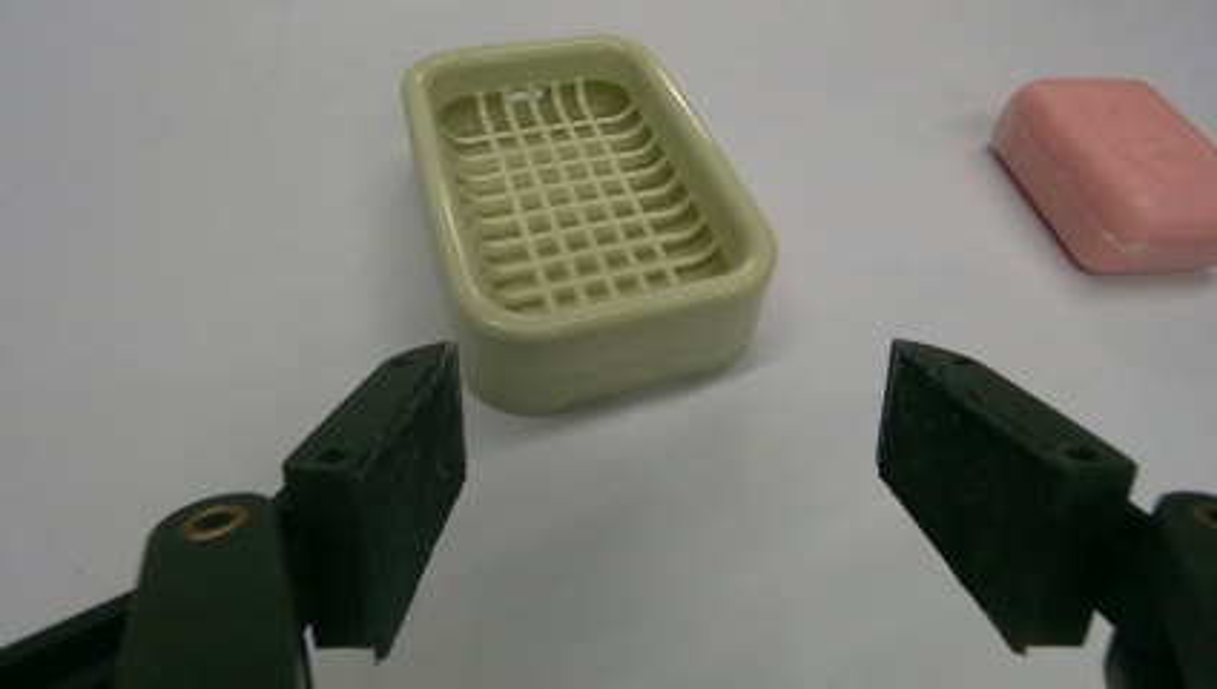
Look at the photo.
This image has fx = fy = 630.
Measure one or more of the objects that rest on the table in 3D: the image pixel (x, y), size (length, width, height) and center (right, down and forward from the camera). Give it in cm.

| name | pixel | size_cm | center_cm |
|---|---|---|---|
| green plastic soap dish | [592, 239] | [12.2, 8.4, 3.2] | [-1.1, -4.2, 18.9] |

